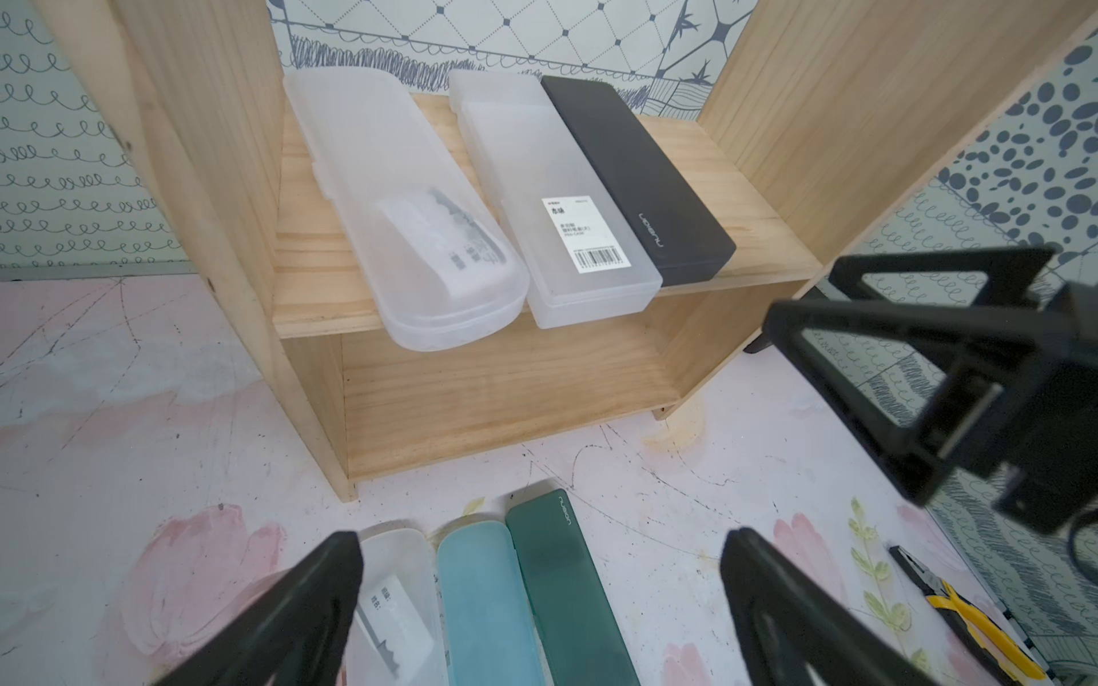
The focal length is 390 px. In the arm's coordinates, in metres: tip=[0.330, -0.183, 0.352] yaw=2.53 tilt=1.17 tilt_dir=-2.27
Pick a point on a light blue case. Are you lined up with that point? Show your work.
Light blue case: pixel (486, 608)
Going straight down, the gripper lands at: (464, 640)
Gap right in the image: about 0.016 m
Gap up in the image: about 0.022 m
Image right, in the arm's axes = (cos(yaw), sin(yaw)) = (cos(2.53), sin(2.53)) = (-0.819, 0.574)
Image up, in the arm's axes = (-sin(yaw), cos(yaw)) = (-0.574, -0.819)
Move = gap right * image right + gap up * image up = 0.016 * (-0.819, 0.574) + 0.022 * (-0.574, -0.819) = (-0.026, -0.009) m
Goal = tip + move = (0.330, -0.183) + (-0.026, -0.009) = (0.304, -0.192) m
Distance to move = sqrt((-0.026)^2 + (-0.009)^2) = 0.028 m
Lined up (within 0.02 m)? 0.028 >= 0.02, so no
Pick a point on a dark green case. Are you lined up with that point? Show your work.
Dark green case: pixel (573, 615)
Going straight down, the gripper lands at: (464, 640)
Gap right in the image: about 0.097 m
Gap up in the image: about 0.018 m
Image right, in the arm's axes = (cos(yaw), sin(yaw)) = (cos(2.53), sin(2.53)) = (-0.819, 0.574)
Image up, in the arm's axes = (-sin(yaw), cos(yaw)) = (-0.574, -0.819)
Move = gap right * image right + gap up * image up = 0.097 * (-0.819, 0.574) + 0.018 * (-0.574, -0.819) = (-0.090, 0.041) m
Goal = tip + move = (0.330, -0.183) + (-0.090, 0.041) = (0.240, -0.142) m
Distance to move = sqrt((-0.090)^2 + 0.041^2) = 0.099 m
Lined up (within 0.02 m)? 0.099 >= 0.02, so no
